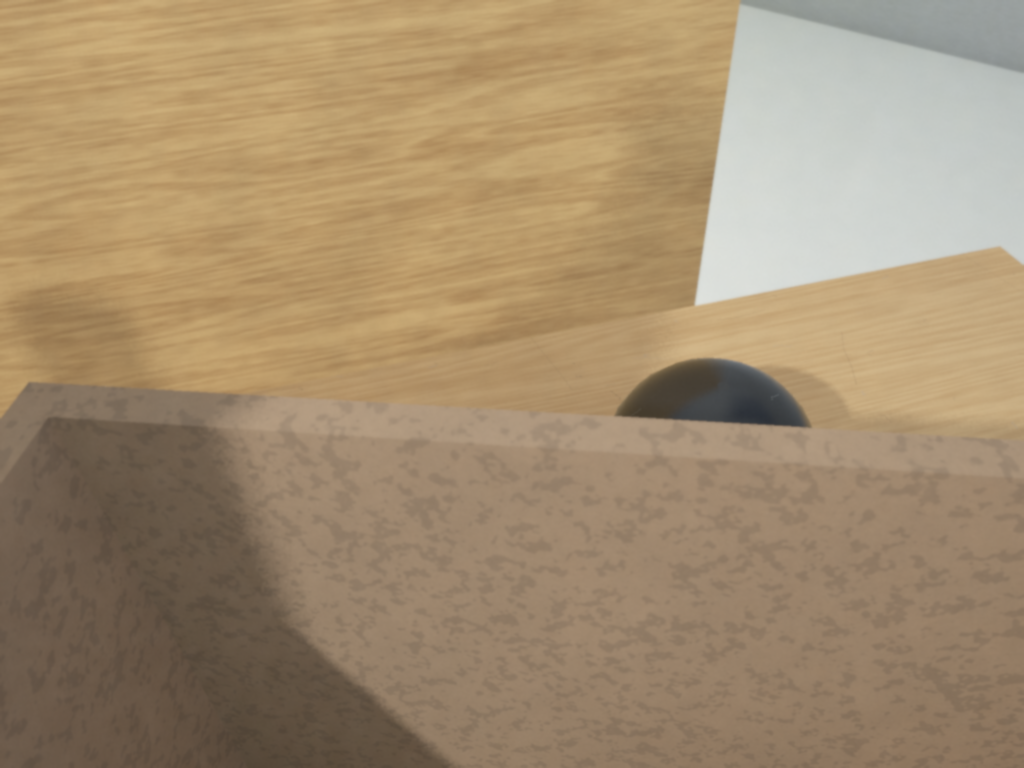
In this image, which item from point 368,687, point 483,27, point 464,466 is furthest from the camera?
point 483,27

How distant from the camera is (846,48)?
241.6 cm

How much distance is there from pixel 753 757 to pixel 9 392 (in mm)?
573

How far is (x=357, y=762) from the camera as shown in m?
0.187

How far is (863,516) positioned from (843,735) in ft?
0.207

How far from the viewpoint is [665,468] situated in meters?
0.111

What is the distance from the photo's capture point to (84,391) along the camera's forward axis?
121 millimetres

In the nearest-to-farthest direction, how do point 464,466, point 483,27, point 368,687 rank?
point 464,466 < point 368,687 < point 483,27

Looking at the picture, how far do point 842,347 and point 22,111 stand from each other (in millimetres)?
439

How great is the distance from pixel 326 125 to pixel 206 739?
414 mm

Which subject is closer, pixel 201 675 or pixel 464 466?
pixel 464 466

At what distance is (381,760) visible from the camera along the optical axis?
7.27 inches

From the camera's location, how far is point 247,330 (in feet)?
1.959

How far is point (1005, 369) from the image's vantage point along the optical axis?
0.966ft

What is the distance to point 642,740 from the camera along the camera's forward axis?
164 mm

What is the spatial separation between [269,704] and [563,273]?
49.6 centimetres

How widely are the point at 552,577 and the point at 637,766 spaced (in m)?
0.066

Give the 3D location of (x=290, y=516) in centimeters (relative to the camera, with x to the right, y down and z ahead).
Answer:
(-3.3, 2.0, 12.7)

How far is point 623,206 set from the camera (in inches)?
24.06

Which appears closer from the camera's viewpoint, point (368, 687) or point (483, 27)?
point (368, 687)

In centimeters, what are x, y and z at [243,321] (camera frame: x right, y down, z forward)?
(-18.7, -4.3, 59.1)

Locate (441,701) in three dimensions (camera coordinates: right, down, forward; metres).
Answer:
(-0.013, 0.061, 0.163)

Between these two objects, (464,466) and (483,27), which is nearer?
(464,466)
